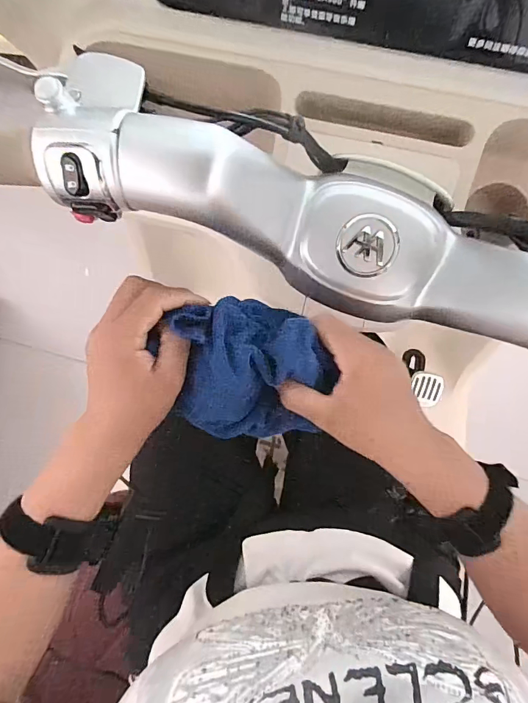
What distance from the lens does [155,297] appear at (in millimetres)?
277

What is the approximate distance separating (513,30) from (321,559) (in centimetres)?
61.8

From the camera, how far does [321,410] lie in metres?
0.301

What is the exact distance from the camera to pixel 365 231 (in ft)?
1.073

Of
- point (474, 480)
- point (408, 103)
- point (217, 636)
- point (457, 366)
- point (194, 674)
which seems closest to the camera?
point (194, 674)

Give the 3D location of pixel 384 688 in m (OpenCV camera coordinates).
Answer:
(0.062, 0.172, 0.208)

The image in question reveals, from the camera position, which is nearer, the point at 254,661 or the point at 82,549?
the point at 254,661

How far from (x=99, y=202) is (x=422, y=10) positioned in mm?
516

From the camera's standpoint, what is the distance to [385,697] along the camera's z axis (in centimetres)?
20.7

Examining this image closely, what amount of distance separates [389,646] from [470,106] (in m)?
0.467

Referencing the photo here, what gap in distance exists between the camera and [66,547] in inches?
11.08

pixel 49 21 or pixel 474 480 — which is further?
pixel 49 21

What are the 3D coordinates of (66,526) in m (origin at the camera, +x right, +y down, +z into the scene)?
(-0.136, 0.120, 0.281)

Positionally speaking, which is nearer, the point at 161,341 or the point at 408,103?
the point at 161,341

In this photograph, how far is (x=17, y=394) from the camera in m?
1.518

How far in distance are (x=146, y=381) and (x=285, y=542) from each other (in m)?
0.230

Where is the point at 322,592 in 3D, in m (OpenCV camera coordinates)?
(0.053, 0.216, 0.365)

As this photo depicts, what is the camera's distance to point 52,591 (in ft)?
0.983

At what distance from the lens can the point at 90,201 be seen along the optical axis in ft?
0.800

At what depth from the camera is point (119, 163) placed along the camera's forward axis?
22.9cm

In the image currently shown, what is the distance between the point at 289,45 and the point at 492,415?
5.501 ft

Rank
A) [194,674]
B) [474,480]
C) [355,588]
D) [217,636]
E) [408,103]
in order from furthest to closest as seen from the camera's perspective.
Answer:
[408,103] > [355,588] > [474,480] > [217,636] > [194,674]

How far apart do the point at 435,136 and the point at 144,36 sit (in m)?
0.320
